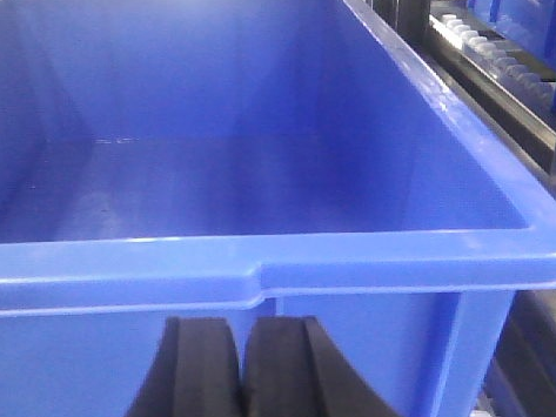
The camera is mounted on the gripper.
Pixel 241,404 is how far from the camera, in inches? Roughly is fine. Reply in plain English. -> Pixel 241,404 appears at a camera distance of 3 in.
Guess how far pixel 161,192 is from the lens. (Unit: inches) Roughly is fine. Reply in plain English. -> Seen from the camera, pixel 161,192 lies at a depth of 22 in.
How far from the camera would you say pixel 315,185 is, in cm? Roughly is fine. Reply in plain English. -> In this image, the depth of pixel 315,185 is roughly 56 cm.
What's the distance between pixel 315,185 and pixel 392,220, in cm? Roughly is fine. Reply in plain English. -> Pixel 315,185 and pixel 392,220 are 18 cm apart.
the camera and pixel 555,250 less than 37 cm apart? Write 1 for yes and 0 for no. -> 1
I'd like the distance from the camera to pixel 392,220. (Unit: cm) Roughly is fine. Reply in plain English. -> Relative to the camera, pixel 392,220 sits at a depth of 39 cm.
